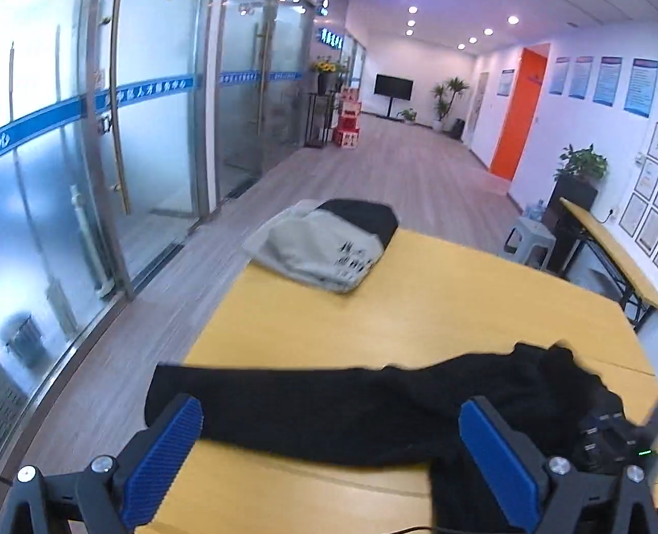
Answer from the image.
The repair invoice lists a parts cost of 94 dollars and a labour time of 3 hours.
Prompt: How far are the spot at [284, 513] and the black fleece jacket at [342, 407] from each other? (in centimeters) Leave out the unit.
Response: 18.9

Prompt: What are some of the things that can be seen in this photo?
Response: There are dark and light garments, tables, glass doors, potted plants, a stool, a screen, wall posters and gripper jaws with blue pads.

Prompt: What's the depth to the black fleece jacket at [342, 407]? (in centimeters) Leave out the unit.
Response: 45.2

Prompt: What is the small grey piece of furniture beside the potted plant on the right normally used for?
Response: Sitting on

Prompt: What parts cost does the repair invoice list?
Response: The repair invoice lists a parts cost of 94 dollars.

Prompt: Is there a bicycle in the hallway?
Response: No, there is no bicycle in the hallway.

